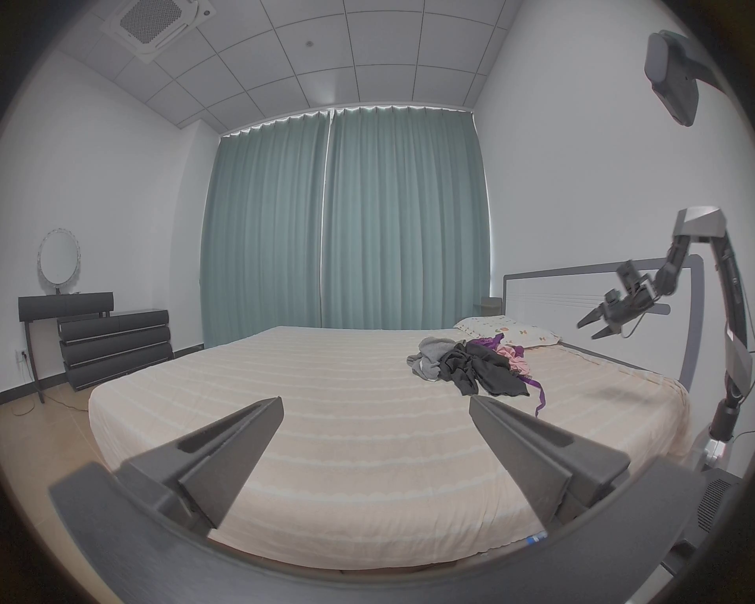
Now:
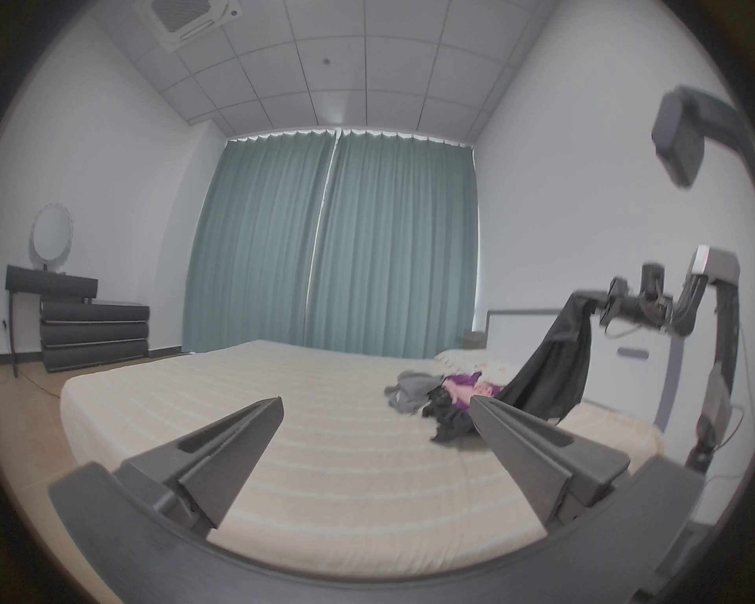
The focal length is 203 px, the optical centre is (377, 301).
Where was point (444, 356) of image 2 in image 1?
[463, 324]
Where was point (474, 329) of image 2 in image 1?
[492, 295]
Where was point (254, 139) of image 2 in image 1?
[247, 132]
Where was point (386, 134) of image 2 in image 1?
[381, 108]
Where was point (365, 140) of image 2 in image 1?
[360, 116]
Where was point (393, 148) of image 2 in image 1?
[390, 120]
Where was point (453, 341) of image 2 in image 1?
[471, 308]
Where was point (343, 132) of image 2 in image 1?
[337, 111]
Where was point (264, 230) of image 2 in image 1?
[270, 219]
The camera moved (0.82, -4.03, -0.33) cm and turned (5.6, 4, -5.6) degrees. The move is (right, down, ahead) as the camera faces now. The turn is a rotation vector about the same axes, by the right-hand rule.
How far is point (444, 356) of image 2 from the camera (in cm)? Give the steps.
Same point in image 1: (463, 324)
Lens distortion: small
Without the rotation = (463, 324) rotated by (-5.6, -4, 5.6) degrees = (445, 351)
Parallax in y = 351 - 356 = -5 px, too small to triangulate
Depth ~ 154.2 cm
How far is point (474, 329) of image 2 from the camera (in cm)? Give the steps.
Same point in image 1: (492, 295)
Lens distortion: too large to triangulate
Depth ~ 192.8 cm
